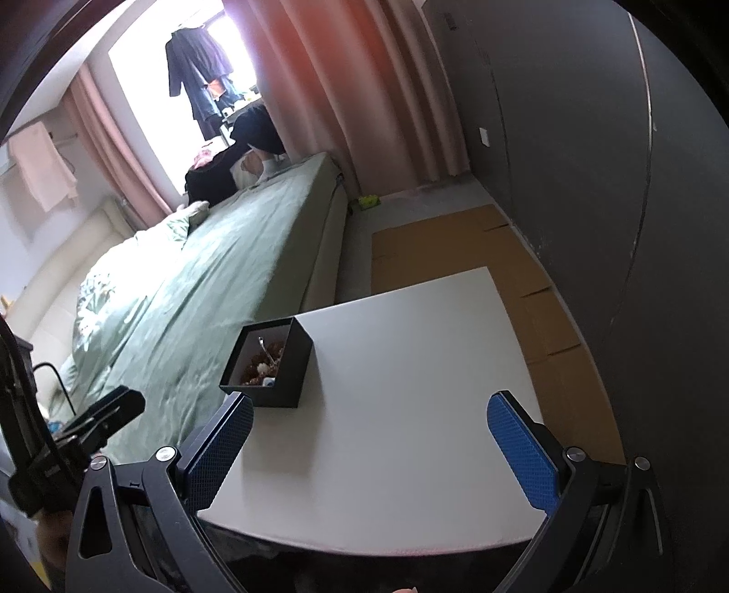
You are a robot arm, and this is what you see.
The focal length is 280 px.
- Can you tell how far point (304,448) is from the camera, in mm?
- 304 millimetres.
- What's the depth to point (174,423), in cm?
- 39.9 centimetres.
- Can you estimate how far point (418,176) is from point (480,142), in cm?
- 48.8 centimetres.
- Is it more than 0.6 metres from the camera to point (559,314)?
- Yes.
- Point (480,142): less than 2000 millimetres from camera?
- Yes.
